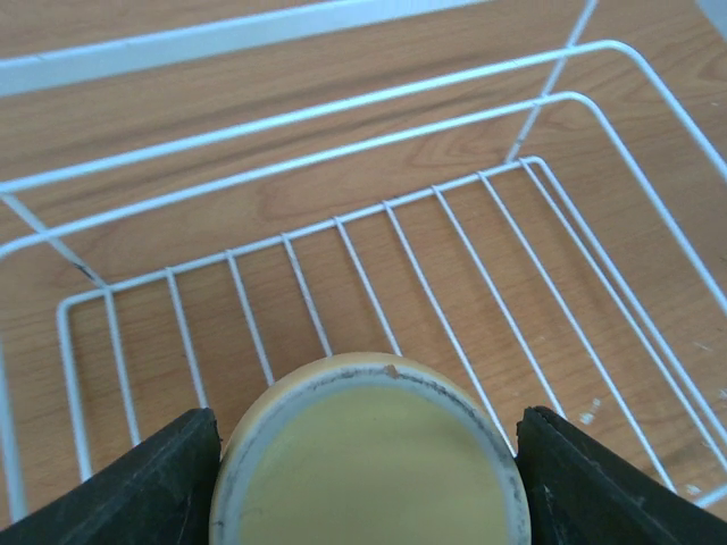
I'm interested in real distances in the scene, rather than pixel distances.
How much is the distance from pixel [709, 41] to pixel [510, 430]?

34.0cm

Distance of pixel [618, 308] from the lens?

24.7cm

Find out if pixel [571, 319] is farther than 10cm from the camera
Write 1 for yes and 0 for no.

1

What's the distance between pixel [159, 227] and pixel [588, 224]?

24.5cm

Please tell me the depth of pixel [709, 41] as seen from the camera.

33.6cm

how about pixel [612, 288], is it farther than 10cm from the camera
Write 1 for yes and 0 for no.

1

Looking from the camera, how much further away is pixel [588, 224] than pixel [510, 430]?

4.7cm

